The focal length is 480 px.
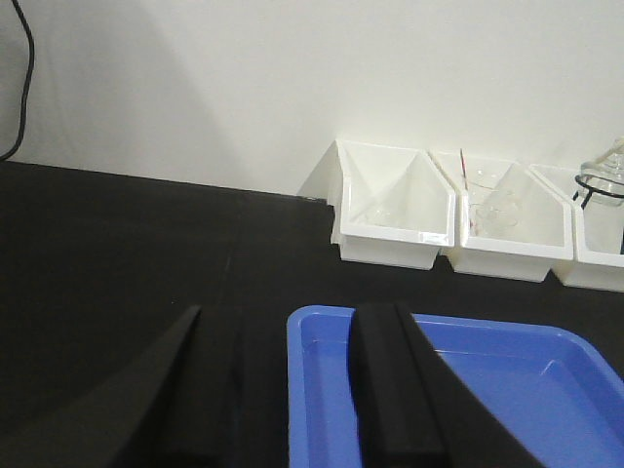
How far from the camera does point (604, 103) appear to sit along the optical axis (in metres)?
0.798

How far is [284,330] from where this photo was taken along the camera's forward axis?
532 millimetres

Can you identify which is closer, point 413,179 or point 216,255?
point 216,255

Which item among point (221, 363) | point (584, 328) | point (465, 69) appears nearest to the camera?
point (221, 363)

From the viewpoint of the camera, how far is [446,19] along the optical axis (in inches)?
28.78

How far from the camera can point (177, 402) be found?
7.9 cm

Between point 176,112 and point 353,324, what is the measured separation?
731mm

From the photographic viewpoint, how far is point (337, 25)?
0.730m

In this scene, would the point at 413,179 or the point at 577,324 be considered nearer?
the point at 577,324

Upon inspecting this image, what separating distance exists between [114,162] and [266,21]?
0.344 m

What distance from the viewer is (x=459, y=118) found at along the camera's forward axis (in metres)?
0.802

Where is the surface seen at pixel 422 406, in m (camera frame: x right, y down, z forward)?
(0.020, 0.031, 0.078)

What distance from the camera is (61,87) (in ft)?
2.473

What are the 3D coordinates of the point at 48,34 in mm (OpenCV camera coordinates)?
(-375, -269, 718)

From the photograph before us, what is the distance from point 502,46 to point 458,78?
78 mm

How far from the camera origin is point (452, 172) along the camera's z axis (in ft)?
2.495

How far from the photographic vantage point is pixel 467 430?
0.072m

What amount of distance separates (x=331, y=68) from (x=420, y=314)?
0.415 meters

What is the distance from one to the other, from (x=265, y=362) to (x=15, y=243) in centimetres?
36.3

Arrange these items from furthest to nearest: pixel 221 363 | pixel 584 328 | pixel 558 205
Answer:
pixel 558 205
pixel 584 328
pixel 221 363

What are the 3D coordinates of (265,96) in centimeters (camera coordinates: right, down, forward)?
(-5.7, -19.2, 77.4)

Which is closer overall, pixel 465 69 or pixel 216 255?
pixel 216 255

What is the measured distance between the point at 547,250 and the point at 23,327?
0.632m
